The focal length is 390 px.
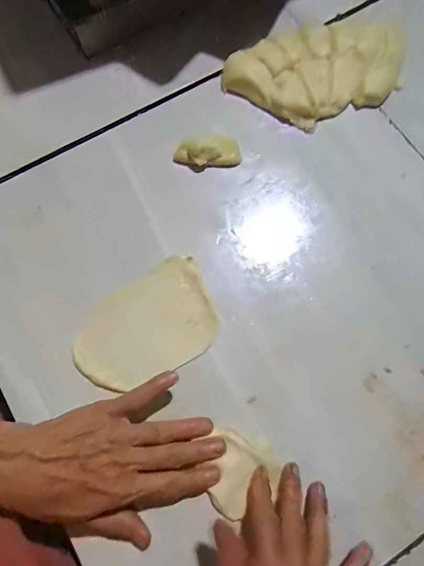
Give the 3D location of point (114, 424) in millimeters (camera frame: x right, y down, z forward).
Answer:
(-79, 114, 313)

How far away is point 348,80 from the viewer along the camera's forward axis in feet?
1.446

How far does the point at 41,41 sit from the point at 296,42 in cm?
27.7

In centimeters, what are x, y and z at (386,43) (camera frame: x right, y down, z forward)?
(21.0, -28.9, 46.8)

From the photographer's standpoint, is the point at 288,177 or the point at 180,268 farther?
the point at 288,177

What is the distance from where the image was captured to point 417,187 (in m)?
0.429

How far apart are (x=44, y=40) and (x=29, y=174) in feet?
0.443

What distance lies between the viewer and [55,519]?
286 mm

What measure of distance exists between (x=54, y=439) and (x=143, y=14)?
1.499ft

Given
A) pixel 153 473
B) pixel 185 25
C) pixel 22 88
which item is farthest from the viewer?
pixel 185 25

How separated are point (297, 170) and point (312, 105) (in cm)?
7.2

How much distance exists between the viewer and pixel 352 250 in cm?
46.4

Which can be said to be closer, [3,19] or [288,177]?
[3,19]

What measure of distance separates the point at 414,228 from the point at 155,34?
39.3 cm

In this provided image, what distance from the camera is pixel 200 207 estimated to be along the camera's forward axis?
0.469 m

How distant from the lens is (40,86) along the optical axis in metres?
0.453

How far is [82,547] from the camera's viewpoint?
14.64 inches

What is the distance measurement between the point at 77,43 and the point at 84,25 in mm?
23

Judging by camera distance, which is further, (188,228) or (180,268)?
(188,228)

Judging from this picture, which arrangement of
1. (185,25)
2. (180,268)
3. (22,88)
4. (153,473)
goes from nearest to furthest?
1. (153,473)
2. (180,268)
3. (22,88)
4. (185,25)

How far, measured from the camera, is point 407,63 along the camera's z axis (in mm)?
467

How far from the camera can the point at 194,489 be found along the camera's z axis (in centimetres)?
33.2

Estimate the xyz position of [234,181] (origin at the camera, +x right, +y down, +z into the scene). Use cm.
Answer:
(2.7, -12.0, 45.8)
